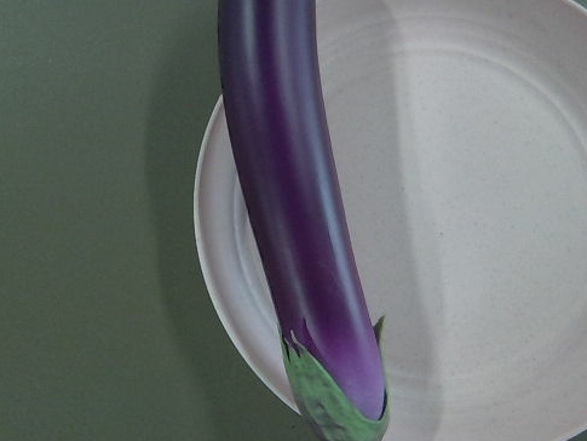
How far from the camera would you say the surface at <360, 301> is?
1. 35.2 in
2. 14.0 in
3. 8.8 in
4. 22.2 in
3.
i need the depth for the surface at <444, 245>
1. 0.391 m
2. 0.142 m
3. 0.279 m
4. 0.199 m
3.
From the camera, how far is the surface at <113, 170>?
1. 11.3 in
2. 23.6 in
1.
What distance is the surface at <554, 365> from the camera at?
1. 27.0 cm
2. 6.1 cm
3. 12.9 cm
1.
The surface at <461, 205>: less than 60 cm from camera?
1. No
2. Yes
2.
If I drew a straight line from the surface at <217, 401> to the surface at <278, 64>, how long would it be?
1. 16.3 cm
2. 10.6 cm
1.
